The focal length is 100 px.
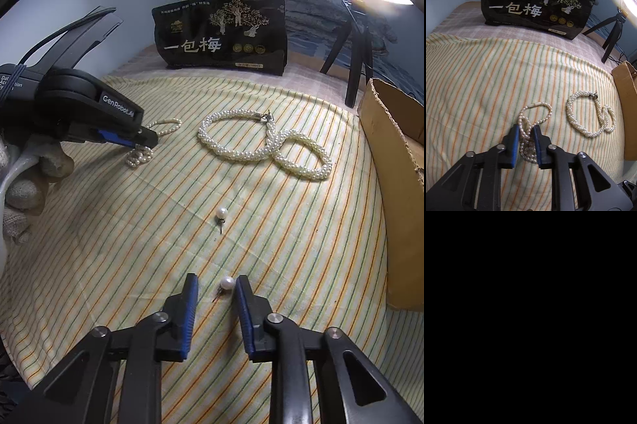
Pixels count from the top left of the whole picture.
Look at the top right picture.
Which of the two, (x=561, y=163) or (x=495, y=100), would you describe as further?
(x=495, y=100)

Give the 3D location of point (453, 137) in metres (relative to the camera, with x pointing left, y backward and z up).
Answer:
(0.095, -0.092, -0.041)

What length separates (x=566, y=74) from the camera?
0.516 ft

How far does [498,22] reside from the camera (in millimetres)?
162

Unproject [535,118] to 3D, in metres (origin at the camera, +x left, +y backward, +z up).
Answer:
(-0.005, -0.126, -0.016)

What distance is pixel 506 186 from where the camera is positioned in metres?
0.09

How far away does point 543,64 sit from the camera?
15.1cm

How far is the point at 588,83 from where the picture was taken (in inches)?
6.55

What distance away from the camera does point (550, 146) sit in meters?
0.08

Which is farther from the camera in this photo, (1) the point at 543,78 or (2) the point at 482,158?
(1) the point at 543,78

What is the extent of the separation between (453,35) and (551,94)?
9.48 inches

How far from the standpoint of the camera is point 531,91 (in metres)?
0.13

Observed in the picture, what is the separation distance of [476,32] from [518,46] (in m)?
0.11

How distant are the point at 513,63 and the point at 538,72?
0.04m

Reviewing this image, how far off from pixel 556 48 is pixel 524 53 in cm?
7.7

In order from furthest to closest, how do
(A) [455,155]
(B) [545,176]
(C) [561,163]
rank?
1. (B) [545,176]
2. (A) [455,155]
3. (C) [561,163]

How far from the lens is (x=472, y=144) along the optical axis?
0.10 m
